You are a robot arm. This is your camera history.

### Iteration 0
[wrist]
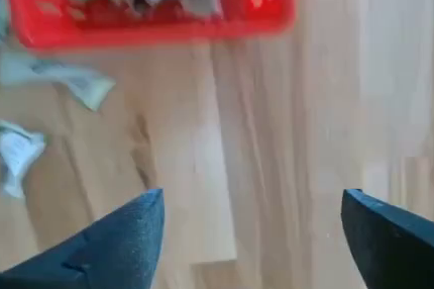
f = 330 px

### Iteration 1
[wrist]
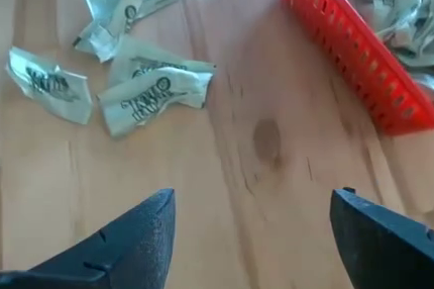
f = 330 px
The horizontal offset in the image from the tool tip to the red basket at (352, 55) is 2 inches right.
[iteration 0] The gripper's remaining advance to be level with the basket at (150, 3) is 4 inches.
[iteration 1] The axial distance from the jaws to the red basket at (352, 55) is 3 inches.
